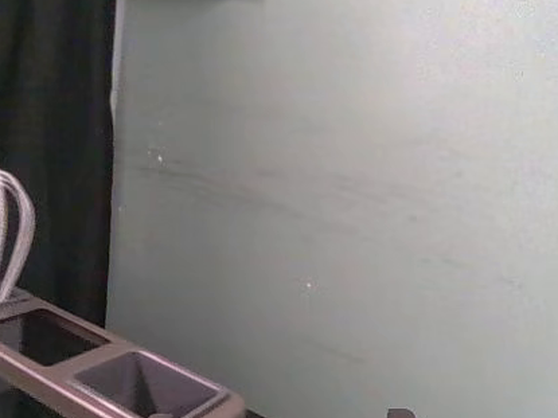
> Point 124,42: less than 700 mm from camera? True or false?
false
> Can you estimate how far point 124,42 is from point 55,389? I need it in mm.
827
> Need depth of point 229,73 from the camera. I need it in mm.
845
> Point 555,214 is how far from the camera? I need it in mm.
648
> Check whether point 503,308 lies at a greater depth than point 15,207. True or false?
false
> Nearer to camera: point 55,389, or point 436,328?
point 55,389
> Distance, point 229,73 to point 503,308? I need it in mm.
524
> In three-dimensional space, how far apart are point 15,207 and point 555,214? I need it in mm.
841
